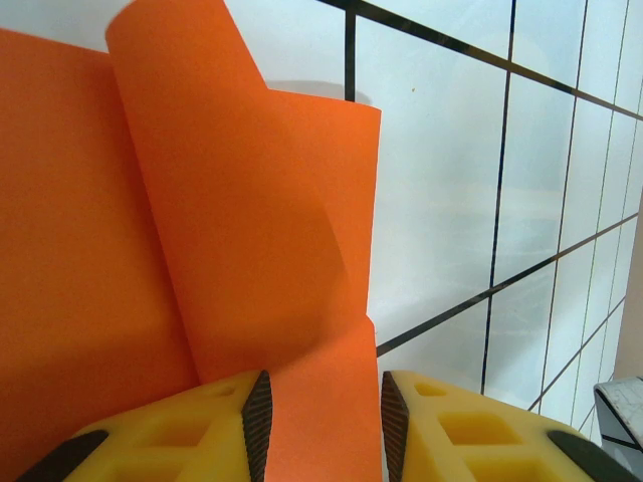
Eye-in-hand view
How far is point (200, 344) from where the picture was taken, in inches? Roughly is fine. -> Point (200, 344) appears at a camera distance of 3in.
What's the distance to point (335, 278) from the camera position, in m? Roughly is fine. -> In camera coordinates, point (335, 278) has a depth of 0.10m.
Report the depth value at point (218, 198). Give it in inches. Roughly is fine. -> Point (218, 198) lies at roughly 3in from the camera.
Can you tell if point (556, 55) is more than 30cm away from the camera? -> No.
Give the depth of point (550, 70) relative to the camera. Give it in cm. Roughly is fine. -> Point (550, 70) is at a depth of 20cm.
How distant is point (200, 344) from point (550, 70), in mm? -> A string stretched from point (550, 70) to point (200, 344) would measure 214mm.
